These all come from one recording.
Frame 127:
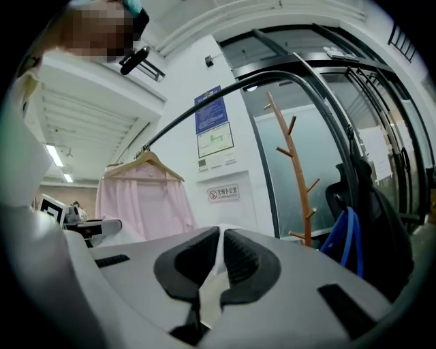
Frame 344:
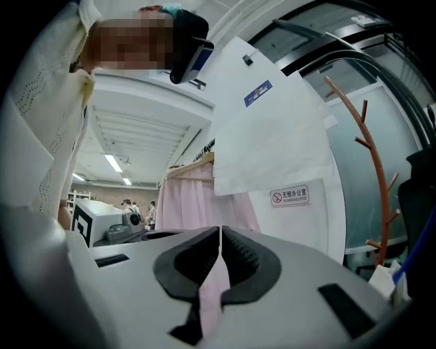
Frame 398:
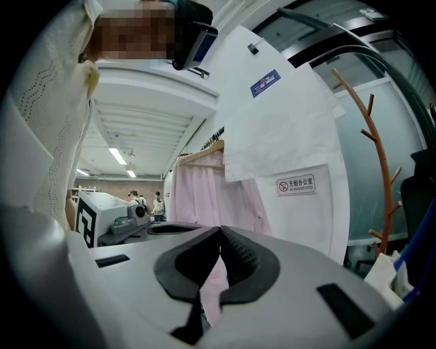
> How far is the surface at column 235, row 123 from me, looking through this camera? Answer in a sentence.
In this image, the depth of the surface at column 235, row 123 is roughly 0.419 m.
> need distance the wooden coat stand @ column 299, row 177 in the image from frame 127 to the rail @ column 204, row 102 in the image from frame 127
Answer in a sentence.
The Euclidean distance from the wooden coat stand @ column 299, row 177 in the image from frame 127 to the rail @ column 204, row 102 in the image from frame 127 measures 0.506 m.
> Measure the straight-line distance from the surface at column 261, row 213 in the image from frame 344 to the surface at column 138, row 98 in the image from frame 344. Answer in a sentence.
Measured in 3D, the distance from the surface at column 261, row 213 in the image from frame 344 to the surface at column 138, row 98 in the image from frame 344 is 1.733 m.
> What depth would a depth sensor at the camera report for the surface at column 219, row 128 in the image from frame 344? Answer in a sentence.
The surface at column 219, row 128 in the image from frame 344 has a depth from the camera of 1.208 m.
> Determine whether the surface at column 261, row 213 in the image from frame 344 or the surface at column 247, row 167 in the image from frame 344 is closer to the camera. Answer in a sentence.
Comparing the surface at column 261, row 213 in the image from frame 344 with the surface at column 247, row 167 in the image from frame 344, the nearer to the camera is the surface at column 247, row 167 in the image from frame 344.
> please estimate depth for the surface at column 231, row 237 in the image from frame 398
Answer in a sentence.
The distance between the camera and the surface at column 231, row 237 in the image from frame 398 comes out to 0.093 m.
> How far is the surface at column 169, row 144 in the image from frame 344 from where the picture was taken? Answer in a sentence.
The surface at column 169, row 144 in the image from frame 344 appears at a camera distance of 2.279 m.
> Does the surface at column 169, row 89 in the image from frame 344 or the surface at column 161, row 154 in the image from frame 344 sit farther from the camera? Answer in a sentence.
Between the surface at column 161, row 154 in the image from frame 344 and the surface at column 169, row 89 in the image from frame 344, the one that lies farther from the camera is the surface at column 161, row 154 in the image from frame 344.
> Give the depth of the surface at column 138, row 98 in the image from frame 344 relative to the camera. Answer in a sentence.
The distance between the lens and the surface at column 138, row 98 in the image from frame 344 is 0.847 m.
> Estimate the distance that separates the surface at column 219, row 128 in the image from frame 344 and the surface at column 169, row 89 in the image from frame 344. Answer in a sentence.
The real-world distance between the surface at column 219, row 128 in the image from frame 344 and the surface at column 169, row 89 in the image from frame 344 is approximately 0.902 m.
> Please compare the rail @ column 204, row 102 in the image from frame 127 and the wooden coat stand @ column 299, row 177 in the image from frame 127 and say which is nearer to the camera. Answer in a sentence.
Out of the rail @ column 204, row 102 in the image from frame 127 and the wooden coat stand @ column 299, row 177 in the image from frame 127, closest to the camera is the rail.
